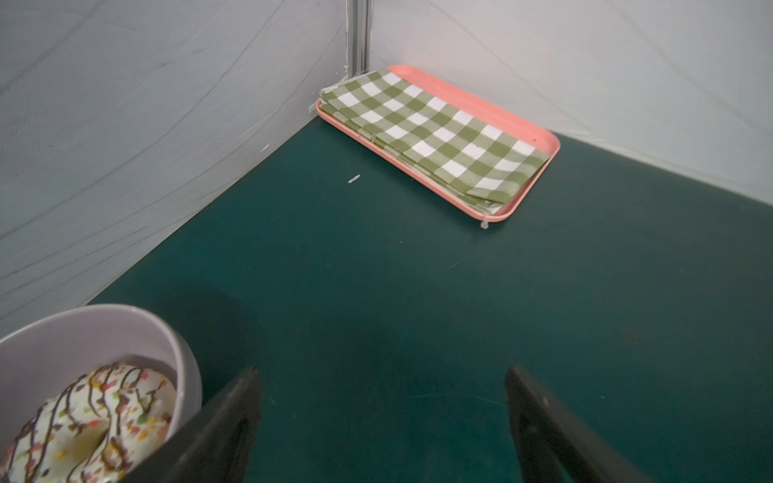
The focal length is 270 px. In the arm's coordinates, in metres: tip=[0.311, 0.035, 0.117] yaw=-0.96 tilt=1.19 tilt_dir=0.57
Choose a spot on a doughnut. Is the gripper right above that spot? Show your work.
Doughnut: at (96, 414)
Going straight down, the gripper lands at: (367, 433)
Offset right in the image ~ -0.143 m
Offset up in the image ~ 0.002 m
Image right, in the arm's axes = (cos(yaw), sin(yaw)) = (cos(-0.96), sin(-0.96)) = (0.574, -0.819)
Image up, in the arm's axes = (-sin(yaw), cos(yaw)) = (0.819, 0.574)
Move = offset right * image right + offset up * image up = -0.143 * (0.574, -0.819) + 0.002 * (0.819, 0.574) = (-0.080, 0.118) m
New position = tip + move = (0.311, 0.035) + (-0.080, 0.118) = (0.231, 0.153) m
Length of the move = sqrt((-0.080)**2 + 0.118**2) = 0.143 m
Lined up (within 0.02 m)? 0.143 >= 0.02, so no
